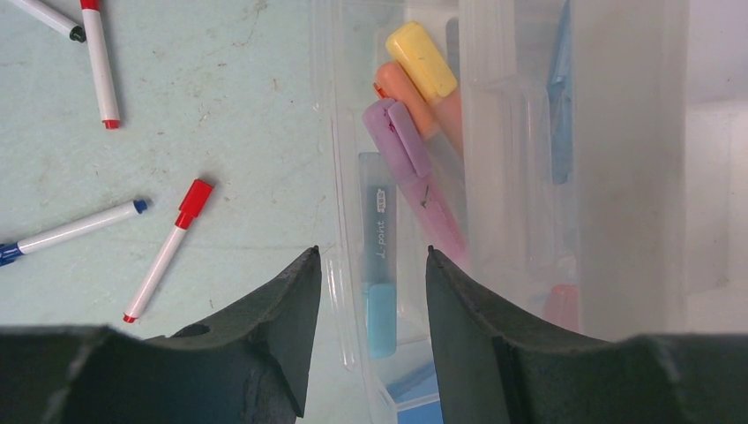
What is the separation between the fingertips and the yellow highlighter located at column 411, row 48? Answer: 12.3 cm.
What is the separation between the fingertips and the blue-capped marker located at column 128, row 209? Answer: 18.7 cm.
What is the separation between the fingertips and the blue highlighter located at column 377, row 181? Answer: 6.9 cm.
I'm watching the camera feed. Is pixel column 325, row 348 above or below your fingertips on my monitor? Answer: Below.
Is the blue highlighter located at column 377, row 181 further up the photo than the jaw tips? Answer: Yes.
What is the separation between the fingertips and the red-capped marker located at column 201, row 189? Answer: 16.1 cm.
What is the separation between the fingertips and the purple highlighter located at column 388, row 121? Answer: 8.1 cm.
